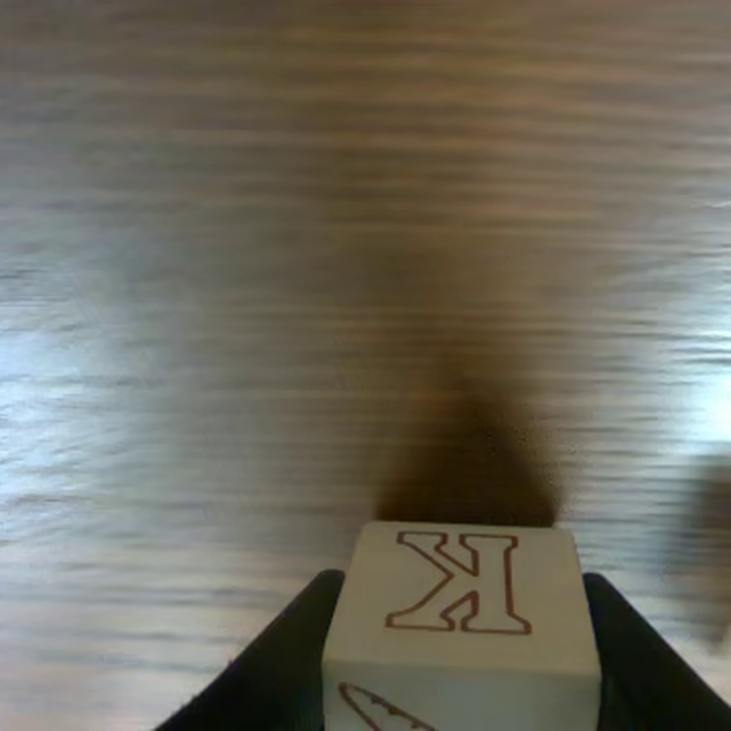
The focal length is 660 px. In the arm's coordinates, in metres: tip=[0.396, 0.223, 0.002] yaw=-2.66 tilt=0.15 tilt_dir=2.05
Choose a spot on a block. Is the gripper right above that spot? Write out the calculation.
Block: at (459, 650)
Spot straight below the gripper: (456, 554)
Gap right in the picture ≈ 0.000 m
Gap up in the picture ≈ 0.016 m (as if seen from straight overhead; perspective puts the point's pixel below the landing spot)
Picture right, in the arm's axes = (cos(yaw), sin(yaw)) = (cos(-2.66), sin(-2.66)) = (-0.886, -0.463)
Picture up, in the arm's axes = (-sin(yaw), cos(yaw)) = (0.463, -0.886)
Move = gap right × picture right + gap up × picture up = 0.000 × (-0.886, -0.463) + 0.016 × (0.463, -0.886) = (0.007, -0.014) m
Target = tip + move = (0.396, 0.223) + (0.007, -0.014) = (0.403, 0.209) m
Distance to move = √(0.007² + (-0.014)²) = 0.016 m
Lined up (within 0.02 m)? 0.016 < 0.02, so yes
